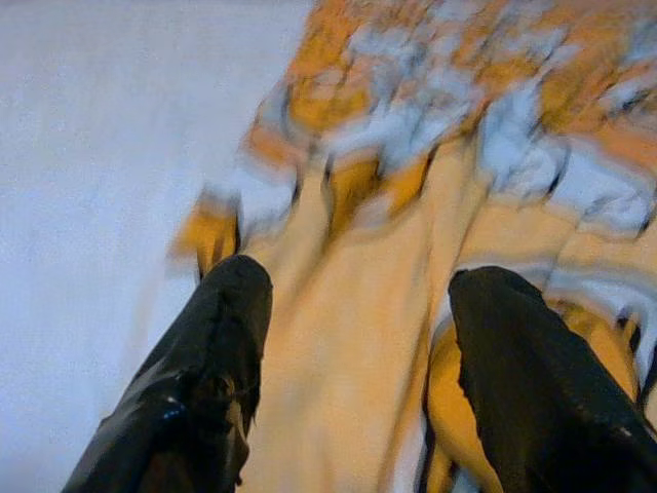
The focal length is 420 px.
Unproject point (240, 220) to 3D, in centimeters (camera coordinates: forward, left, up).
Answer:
(32.0, 6.9, 1.8)

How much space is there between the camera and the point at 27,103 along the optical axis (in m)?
0.469

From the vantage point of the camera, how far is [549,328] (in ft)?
0.233

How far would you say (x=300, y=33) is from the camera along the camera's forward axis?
0.659 meters

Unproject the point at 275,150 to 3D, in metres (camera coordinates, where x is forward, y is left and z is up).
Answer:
(0.386, 0.051, 0.086)

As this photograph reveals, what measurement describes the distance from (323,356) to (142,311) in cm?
12.6

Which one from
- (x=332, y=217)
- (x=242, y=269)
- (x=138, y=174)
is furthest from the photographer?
(x=138, y=174)

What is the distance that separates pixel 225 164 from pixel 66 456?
9.89 inches

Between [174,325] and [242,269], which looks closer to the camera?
[174,325]

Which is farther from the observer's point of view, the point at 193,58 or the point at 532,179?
the point at 193,58

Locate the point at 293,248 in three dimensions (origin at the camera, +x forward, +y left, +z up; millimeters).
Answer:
(270, 24, -3)

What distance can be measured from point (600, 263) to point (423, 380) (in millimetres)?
160

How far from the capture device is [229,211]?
0.332m

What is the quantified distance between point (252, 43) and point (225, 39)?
0.047 meters

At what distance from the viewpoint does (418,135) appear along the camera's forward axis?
1.268 ft

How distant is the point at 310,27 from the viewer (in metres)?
0.664

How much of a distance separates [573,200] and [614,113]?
0.199 metres

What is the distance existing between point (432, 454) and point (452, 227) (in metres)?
0.145

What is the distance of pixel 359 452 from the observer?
0.202 metres

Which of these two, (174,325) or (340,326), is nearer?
(174,325)

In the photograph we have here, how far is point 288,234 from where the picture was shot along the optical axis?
27.8cm

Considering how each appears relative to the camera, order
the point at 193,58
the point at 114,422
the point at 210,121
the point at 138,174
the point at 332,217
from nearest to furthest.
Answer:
1. the point at 114,422
2. the point at 332,217
3. the point at 138,174
4. the point at 210,121
5. the point at 193,58

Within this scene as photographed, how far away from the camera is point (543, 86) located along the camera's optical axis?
475 mm
